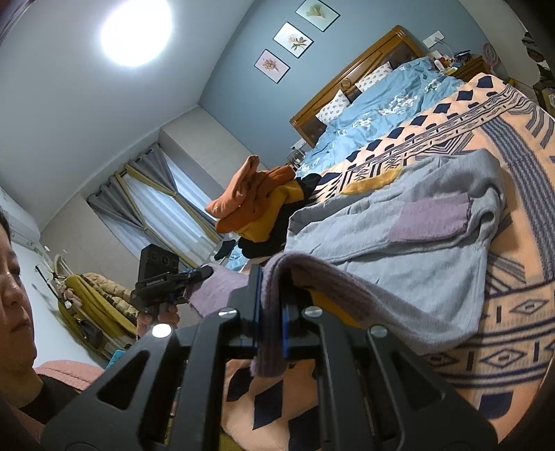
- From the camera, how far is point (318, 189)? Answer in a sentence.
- Seen from the camera, point (318, 189) lies at a depth of 27.6 in.
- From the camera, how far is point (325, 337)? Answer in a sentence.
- Seen from the camera, point (325, 337) lies at a depth of 2.5 in.
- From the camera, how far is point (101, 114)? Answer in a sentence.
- Seen from the camera, point (101, 114) lies at a depth of 57.2 in.
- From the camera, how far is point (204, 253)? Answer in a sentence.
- Seen from the camera, point (204, 253) lies at a depth of 114.1 in.
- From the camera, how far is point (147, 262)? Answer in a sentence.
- Seen from the camera, point (147, 262) lies at a depth of 13.6 in.
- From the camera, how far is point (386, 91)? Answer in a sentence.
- Seen from the camera, point (386, 91) lies at a depth of 49.4 in.
